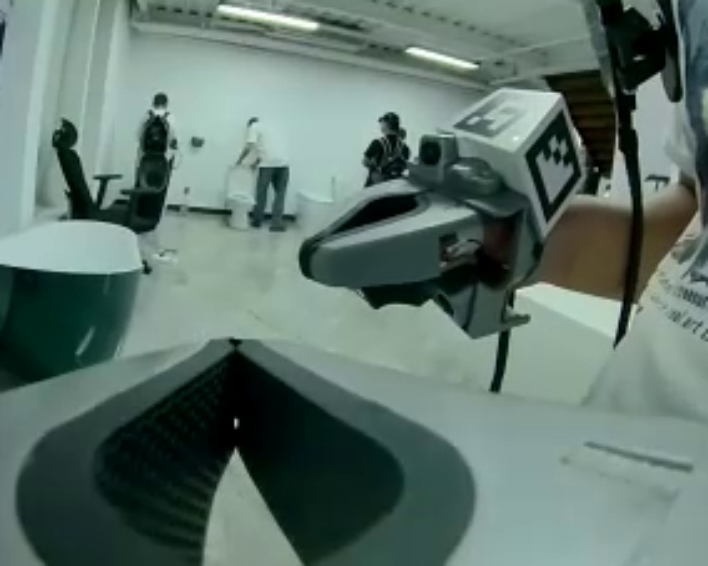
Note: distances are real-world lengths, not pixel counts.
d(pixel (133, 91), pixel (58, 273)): 3.4 m
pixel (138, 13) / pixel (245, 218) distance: 2.8 m
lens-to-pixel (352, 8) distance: 3.3 m
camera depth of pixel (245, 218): 4.4 m
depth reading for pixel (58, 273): 1.0 m
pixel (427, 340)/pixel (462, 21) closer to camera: pixel (427, 340)
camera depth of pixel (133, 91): 3.3 m
